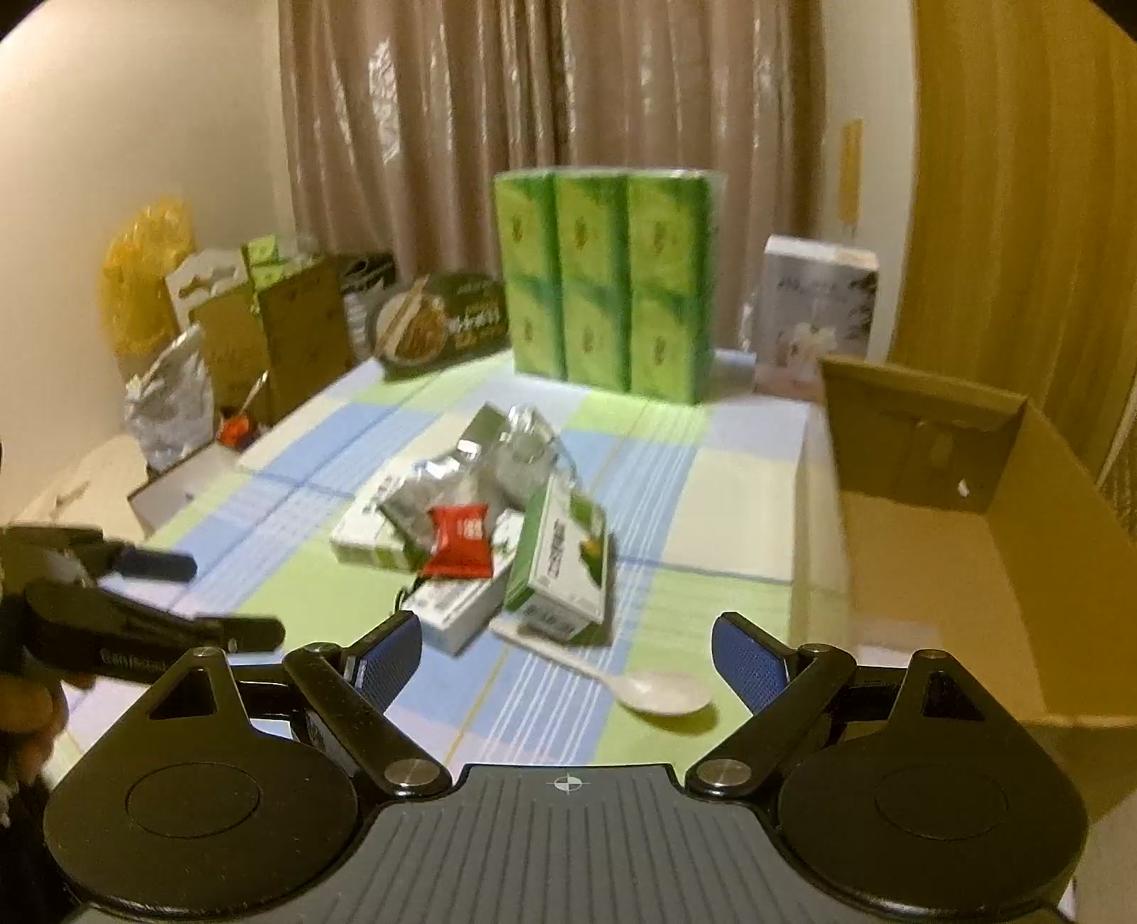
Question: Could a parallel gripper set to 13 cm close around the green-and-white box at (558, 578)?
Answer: yep

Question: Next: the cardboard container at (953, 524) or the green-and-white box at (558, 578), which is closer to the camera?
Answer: When the cardboard container at (953, 524) and the green-and-white box at (558, 578) are compared by distance to the camera, the closer is the green-and-white box.

